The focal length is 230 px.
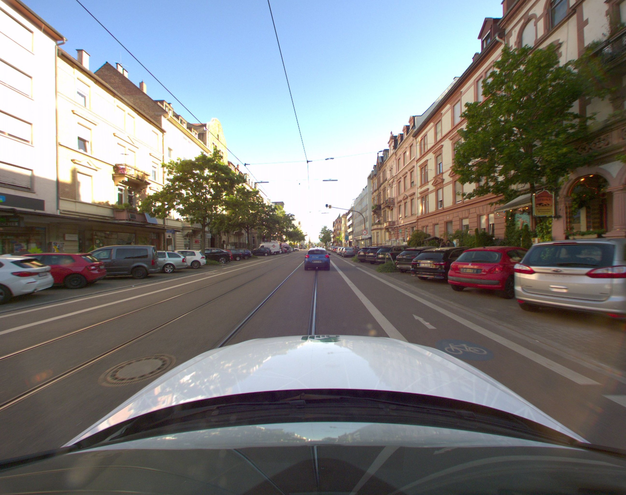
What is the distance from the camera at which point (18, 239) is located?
13.9m

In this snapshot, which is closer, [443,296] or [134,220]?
[443,296]

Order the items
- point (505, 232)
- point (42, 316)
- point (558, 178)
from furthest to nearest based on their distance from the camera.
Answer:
1. point (505, 232)
2. point (558, 178)
3. point (42, 316)

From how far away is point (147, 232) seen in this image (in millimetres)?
23793

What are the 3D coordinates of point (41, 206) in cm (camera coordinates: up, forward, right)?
(218, 1302, -1532)

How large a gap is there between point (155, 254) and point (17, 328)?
8.84 metres

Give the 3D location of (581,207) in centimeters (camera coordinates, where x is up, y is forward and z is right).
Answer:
(177, 1102, 1241)

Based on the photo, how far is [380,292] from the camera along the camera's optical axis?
26.3 feet

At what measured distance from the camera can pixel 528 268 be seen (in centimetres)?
501

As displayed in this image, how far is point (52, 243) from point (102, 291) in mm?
10668

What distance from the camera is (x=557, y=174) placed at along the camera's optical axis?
897 centimetres

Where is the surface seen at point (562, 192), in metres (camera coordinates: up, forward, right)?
(2.29, 10.14, 10.61)

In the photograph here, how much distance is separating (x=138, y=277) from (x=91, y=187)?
11401mm

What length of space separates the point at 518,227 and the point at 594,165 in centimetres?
646

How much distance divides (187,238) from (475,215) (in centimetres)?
3271

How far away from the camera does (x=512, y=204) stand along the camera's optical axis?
522 inches

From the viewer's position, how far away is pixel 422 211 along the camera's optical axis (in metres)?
28.4

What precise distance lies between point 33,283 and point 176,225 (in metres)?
23.1

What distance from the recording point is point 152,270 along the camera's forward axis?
42.1 ft

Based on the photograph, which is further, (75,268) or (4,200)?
(4,200)

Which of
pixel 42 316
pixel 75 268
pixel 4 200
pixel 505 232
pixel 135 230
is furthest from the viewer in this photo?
pixel 135 230

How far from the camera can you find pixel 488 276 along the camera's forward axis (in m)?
6.77

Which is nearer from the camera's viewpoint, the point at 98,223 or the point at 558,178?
the point at 558,178
